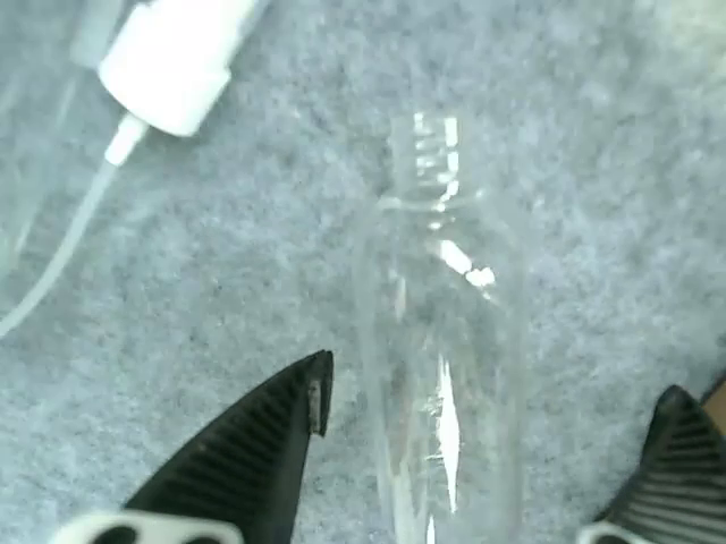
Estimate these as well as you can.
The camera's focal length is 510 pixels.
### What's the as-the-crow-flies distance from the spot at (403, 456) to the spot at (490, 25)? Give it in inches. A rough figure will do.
Measured in 3D, the distance from the spot at (403, 456) to the spot at (490, 25) is 5 inches.

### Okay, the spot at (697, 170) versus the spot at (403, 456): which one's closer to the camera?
Of the spot at (697, 170) and the spot at (403, 456), the camera is closer to the spot at (697, 170).

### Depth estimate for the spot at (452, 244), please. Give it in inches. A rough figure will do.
In camera coordinates, the spot at (452, 244) has a depth of 6 inches.

